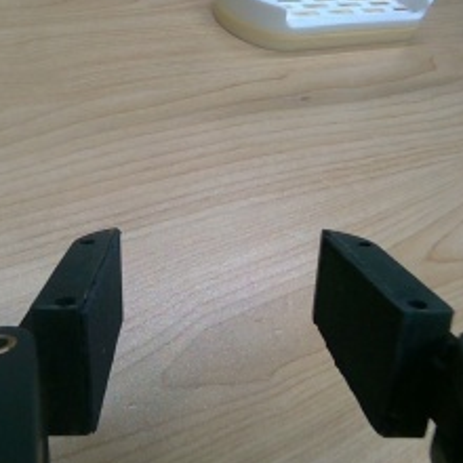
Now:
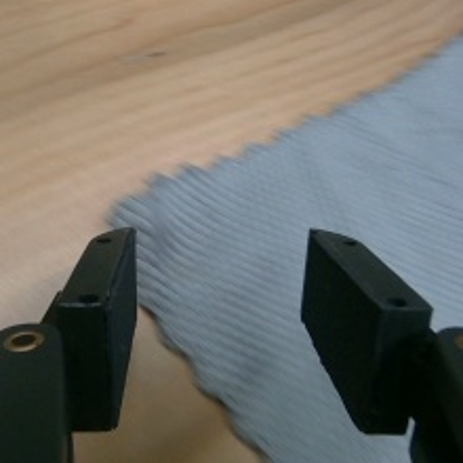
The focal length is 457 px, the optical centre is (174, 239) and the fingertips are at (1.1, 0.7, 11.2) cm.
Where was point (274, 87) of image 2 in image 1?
[385, 130]
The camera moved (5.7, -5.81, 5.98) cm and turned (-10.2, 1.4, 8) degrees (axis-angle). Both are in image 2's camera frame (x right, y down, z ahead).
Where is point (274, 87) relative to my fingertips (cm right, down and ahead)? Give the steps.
Same point in image 1: (385, 130)
Lens distortion: small
Without the rotation = (385, 130) rotated by (10.2, -1.4, -8) degrees = (361, 11)
Shift in x = 361 - 274 = 87 px
Pixels from centre = 361 - 174 = 187 px
Depth = (focal length * move right - pixels from centre * move ahead) / shift = (457 * 5.7 - 187 * 5.98) / 87 = (2604.9 - 1118.26) / 87 = 1486.64 / 87 = 17.1 cm
Right of the camera = (x - centre x) * depth / focal length = (274 - 174) * 17.1 / 457 = 3.7 cm
Down from the camera = (y - centre y) * depth / focal length = (87 - 239) * 17.1 / 457 = -5.7 cm
Offset = (right, down, depth) - fingertips = (3.7, -5.7, 17.1) - (1.1, 0.7, 11.2) = (2.6, -6.4, 5.9) cm
Would the fingertips close on that exact spot? no
